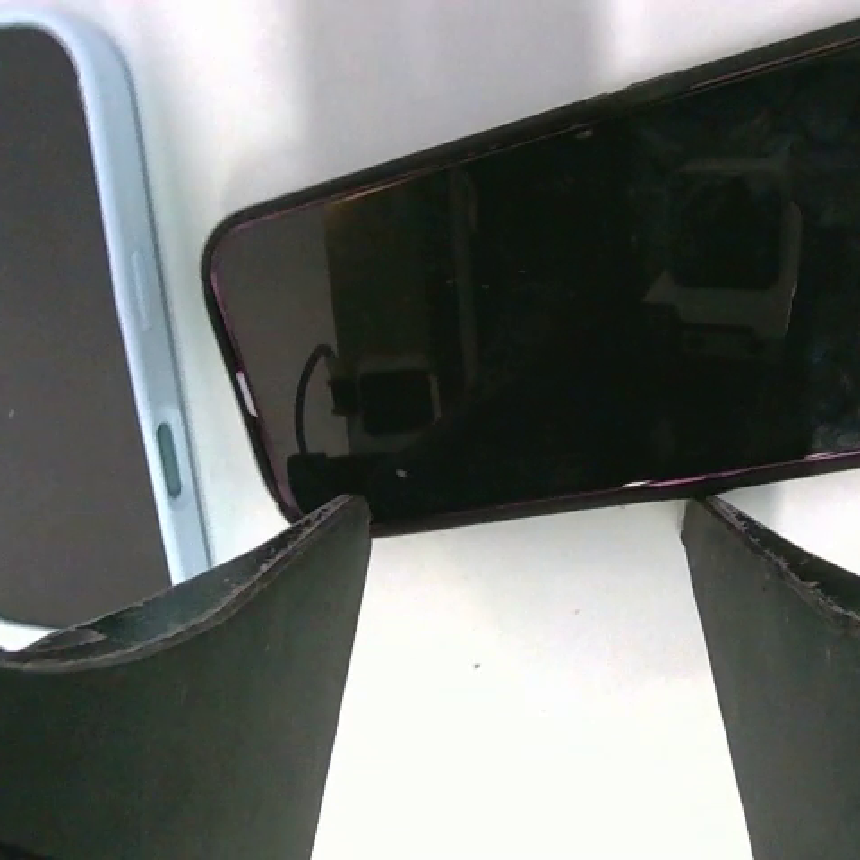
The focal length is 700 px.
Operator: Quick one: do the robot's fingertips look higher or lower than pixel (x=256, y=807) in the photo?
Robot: higher
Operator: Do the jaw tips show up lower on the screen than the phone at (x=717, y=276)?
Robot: yes
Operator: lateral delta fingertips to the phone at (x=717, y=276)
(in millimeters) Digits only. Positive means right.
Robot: 36
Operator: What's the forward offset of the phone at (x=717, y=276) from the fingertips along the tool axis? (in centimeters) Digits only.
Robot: 2.5
